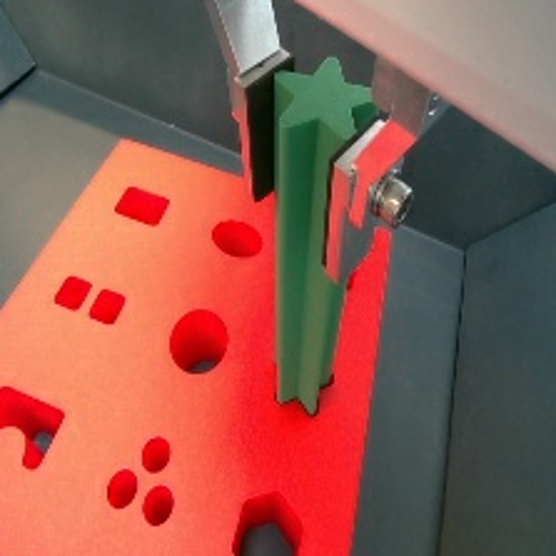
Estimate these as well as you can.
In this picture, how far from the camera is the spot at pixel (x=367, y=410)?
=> Approx. 8.9in
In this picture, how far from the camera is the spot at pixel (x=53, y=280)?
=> Approx. 10.0in
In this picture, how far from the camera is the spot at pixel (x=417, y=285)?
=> Approx. 13.2in
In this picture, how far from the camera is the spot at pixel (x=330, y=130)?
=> Approx. 5.0in
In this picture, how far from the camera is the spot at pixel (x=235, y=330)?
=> Approx. 9.7in
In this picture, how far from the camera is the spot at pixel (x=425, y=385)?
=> Approx. 11.4in
